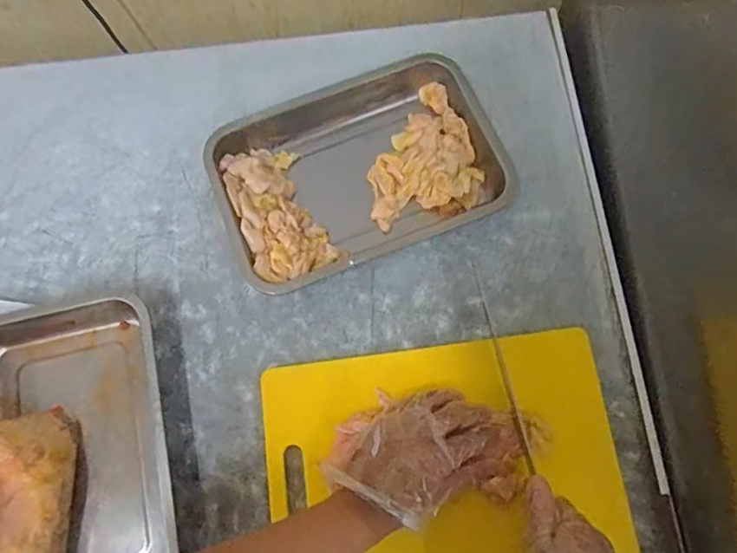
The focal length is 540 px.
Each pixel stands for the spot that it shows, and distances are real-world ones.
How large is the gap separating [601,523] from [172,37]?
94.4cm

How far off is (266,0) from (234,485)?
2.445 ft

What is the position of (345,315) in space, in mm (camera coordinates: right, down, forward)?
(-26, 43, 600)

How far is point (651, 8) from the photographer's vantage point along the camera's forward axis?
2.268ft

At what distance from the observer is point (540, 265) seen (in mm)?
612

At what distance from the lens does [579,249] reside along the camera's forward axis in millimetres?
616

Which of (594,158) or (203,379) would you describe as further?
(594,158)

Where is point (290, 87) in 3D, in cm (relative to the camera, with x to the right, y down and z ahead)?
(-10.0, -24.4, 69.9)

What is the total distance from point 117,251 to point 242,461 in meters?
0.284

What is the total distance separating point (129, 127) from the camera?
2.247 feet

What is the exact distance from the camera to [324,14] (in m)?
0.923

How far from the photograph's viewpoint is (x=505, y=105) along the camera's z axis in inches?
26.94

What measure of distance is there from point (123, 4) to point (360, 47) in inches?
17.03

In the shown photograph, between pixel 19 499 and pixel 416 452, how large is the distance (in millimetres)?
383

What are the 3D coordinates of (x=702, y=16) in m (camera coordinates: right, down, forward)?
(0.412, -0.320, 0.666)

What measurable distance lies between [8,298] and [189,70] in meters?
0.354

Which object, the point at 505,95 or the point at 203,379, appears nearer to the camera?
the point at 203,379

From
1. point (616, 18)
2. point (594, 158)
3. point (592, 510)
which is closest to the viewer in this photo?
point (592, 510)

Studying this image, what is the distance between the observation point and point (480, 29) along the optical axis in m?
0.718

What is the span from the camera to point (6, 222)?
651mm

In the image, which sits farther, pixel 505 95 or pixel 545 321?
pixel 505 95

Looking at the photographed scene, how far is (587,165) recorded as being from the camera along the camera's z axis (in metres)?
0.649

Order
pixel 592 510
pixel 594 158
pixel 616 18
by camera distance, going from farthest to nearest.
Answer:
pixel 616 18, pixel 594 158, pixel 592 510
